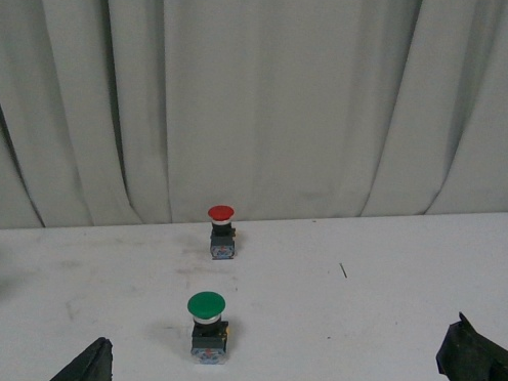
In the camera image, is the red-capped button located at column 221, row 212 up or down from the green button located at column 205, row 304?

Up.

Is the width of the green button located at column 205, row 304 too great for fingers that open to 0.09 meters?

No.

